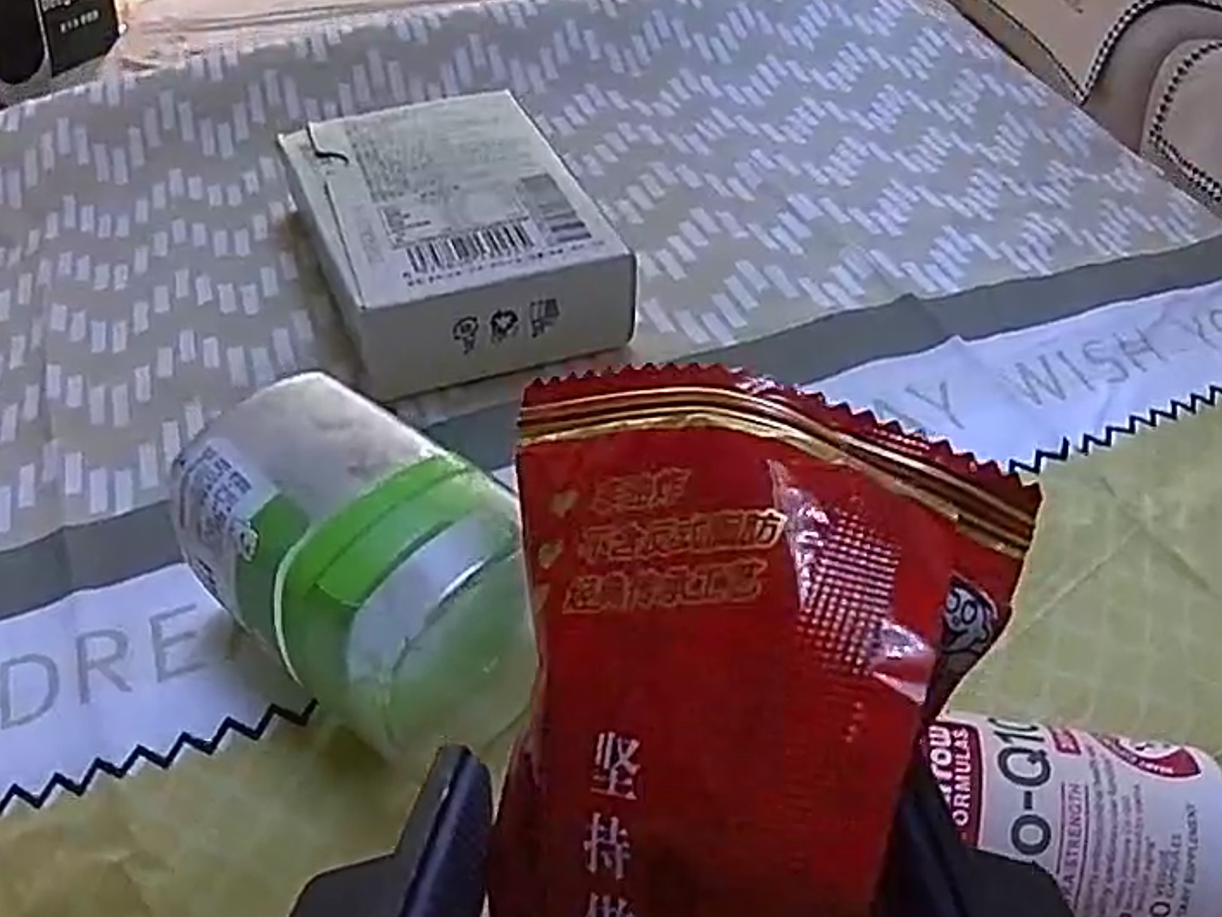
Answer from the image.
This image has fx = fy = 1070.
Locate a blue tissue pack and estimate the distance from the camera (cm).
can't see any blue tissue pack

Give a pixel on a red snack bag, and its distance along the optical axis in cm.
(744,834), 10 cm

